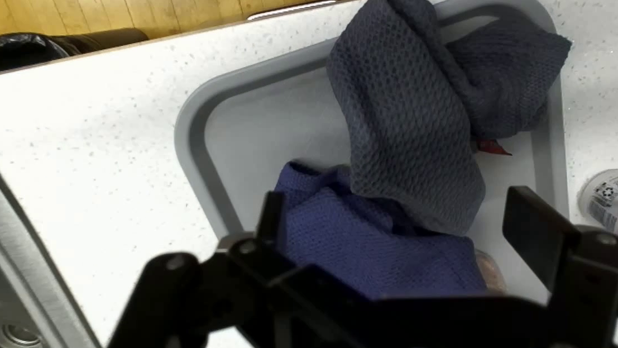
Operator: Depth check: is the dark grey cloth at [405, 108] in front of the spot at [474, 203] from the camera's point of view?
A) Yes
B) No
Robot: A) Yes
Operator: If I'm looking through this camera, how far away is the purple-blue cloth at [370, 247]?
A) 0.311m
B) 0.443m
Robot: A) 0.311m
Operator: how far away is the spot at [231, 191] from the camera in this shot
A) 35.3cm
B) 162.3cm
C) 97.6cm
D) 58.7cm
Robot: A) 35.3cm
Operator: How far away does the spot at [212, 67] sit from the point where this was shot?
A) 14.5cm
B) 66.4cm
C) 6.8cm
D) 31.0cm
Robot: D) 31.0cm
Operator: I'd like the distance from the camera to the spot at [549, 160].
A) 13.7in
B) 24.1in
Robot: A) 13.7in
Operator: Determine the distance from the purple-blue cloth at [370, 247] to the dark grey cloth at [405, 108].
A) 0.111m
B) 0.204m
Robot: A) 0.111m
